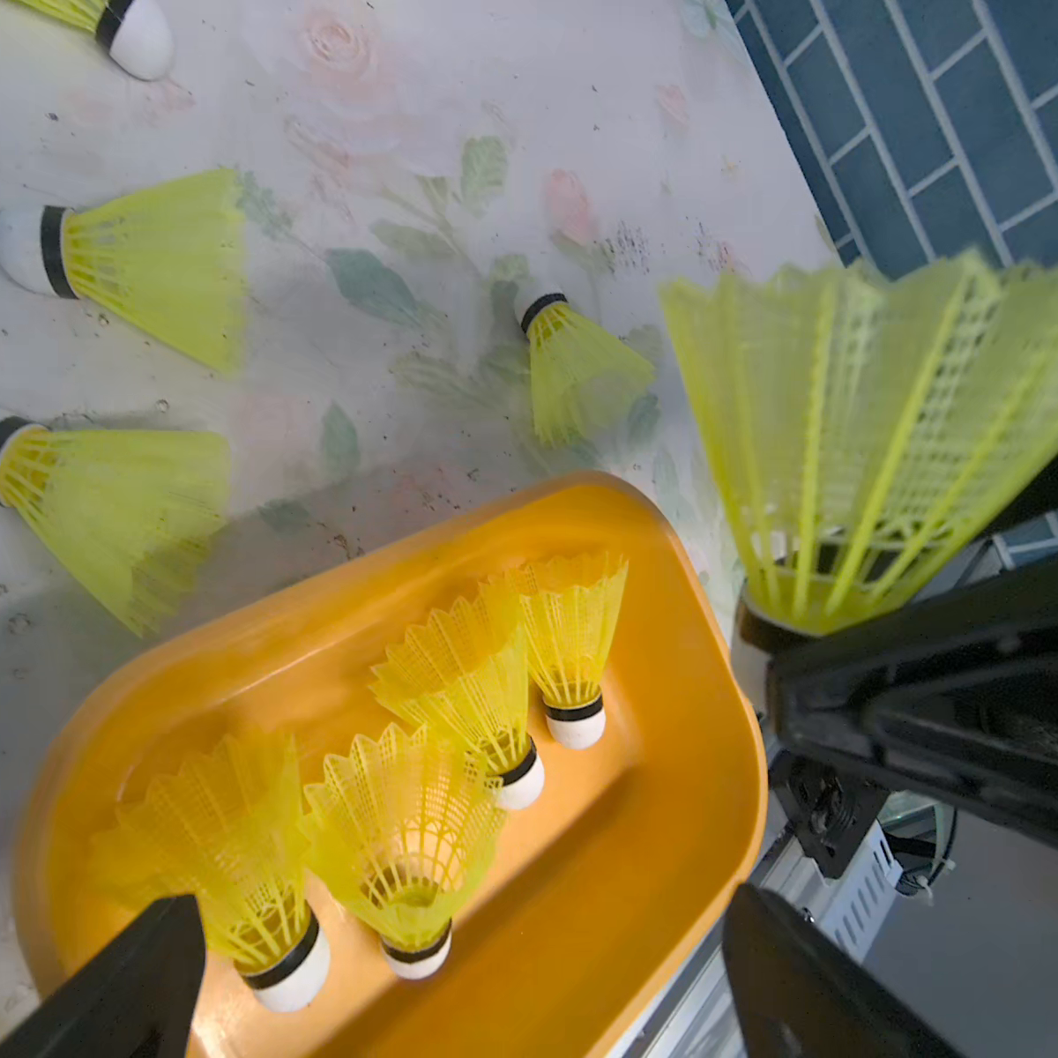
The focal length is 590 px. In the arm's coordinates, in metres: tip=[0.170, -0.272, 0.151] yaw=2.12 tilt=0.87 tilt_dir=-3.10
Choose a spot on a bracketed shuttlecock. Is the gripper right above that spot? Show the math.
Bracketed shuttlecock: at (212, 839)
Going straight down, the gripper lands at: (299, 822)
Error right in the image ≈ -0.023 m
Error up in the image ≈ -0.003 m
Image right, in the arm's axes = (cos(yaw), sin(yaw)) = (cos(2.12), sin(2.12)) = (-0.522, 0.853)
Image up, in the arm's axes = (-sin(yaw), cos(yaw)) = (-0.853, -0.522)
Move = error right * image right + error up * image up = -0.023 * (-0.522, 0.853) + (-0.003) * (-0.853, -0.522) = (0.015, -0.018) m
Target = tip + move = (0.170, -0.272) + (0.015, -0.018) = (0.185, -0.290) m
Length of the move = sqrt(0.015^2 + (-0.018)^2) = 0.023 m
Lined up (within 0.02 m)? 0.023 >= 0.02, so no
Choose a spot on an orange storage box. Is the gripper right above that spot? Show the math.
Orange storage box: at (624, 861)
Going straight down, the gripper lands at: (299, 822)
Error right in the image ≈ 0.148 m
Error up in the image ≈ -0.027 m
Image right, in the arm's axes = (cos(yaw), sin(yaw)) = (cos(2.12), sin(2.12)) = (-0.522, 0.853)
Image up, in the arm's axes = (-sin(yaw), cos(yaw)) = (-0.853, -0.522)
Move = error right * image right + error up * image up = 0.148 * (-0.522, 0.853) + (-0.027) * (-0.853, -0.522) = (-0.054, 0.140) m
Target = tip + move = (0.170, -0.272) + (-0.054, 0.140) = (0.116, -0.132) m
Length of the move = sqrt((-0.054)^2 + 0.140^2) = 0.150 m
Lined up (within 0.02 m)? 0.150 >= 0.02, so no
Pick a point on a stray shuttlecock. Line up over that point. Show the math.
Stray shuttlecock: at (148, 255)
Going straight down, the gripper lands at: (299, 822)
Error right in the image ≈ -0.060 m
Error up in the image ≈ 0.168 m
Image right, in the arm's axes = (cos(yaw), sin(yaw)) = (cos(2.12), sin(2.12)) = (-0.522, 0.853)
Image up, in the arm's axes = (-sin(yaw), cos(yaw)) = (-0.853, -0.522)
Move = error right * image right + error up * image up = -0.060 * (-0.522, 0.853) + 0.168 * (-0.853, -0.522) = (-0.112, -0.139) m
Target = tip + move = (0.170, -0.272) + (-0.112, -0.139) = (0.058, -0.411) m
Length of the move = sqrt((-0.112)^2 + (-0.139)^2) = 0.179 m
Lined up before moving (within 0.02 m)? 0.179 >= 0.02, so no
